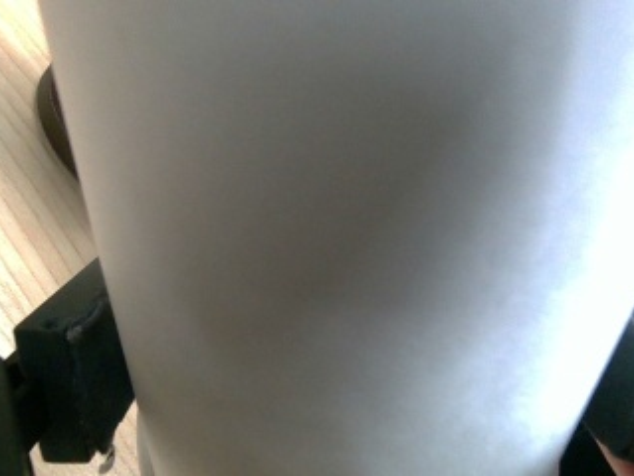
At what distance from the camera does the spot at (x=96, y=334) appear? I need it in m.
0.062
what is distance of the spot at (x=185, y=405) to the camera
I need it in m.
0.060
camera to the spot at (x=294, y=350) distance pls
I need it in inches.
2.0
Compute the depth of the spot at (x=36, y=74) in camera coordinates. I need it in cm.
19.0
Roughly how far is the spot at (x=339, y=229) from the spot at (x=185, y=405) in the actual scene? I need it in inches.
1.4
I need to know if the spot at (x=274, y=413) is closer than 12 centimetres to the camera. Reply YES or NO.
YES
